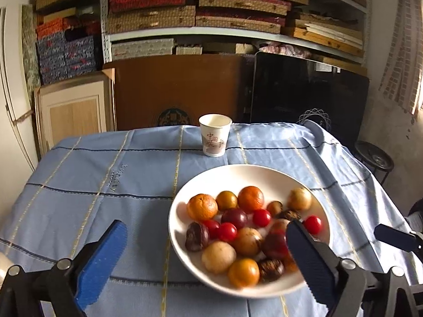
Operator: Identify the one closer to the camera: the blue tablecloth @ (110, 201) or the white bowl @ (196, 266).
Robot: the white bowl
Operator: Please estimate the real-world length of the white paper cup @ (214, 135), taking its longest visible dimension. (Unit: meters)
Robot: 0.107 meters
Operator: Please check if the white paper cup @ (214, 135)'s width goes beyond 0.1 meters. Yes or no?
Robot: no
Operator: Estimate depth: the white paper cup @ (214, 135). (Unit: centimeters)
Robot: 44.4 centimeters
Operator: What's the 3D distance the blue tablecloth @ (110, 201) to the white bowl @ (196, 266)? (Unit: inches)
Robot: 8.5 inches
